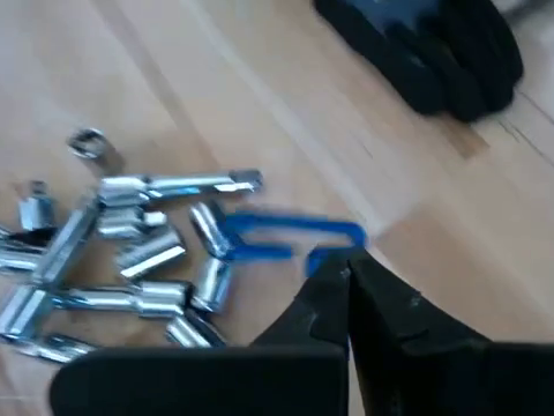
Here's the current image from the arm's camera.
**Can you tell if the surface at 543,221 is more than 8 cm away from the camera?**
Yep

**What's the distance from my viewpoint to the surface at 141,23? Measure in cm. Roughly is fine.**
Maybe 23 cm.

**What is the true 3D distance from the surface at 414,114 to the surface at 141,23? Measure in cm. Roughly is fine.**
I'd say 17 cm.

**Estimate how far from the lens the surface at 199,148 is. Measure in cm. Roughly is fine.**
It's about 20 cm away.

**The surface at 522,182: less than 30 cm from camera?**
Yep

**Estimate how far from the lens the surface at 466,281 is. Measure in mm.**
Around 167 mm.

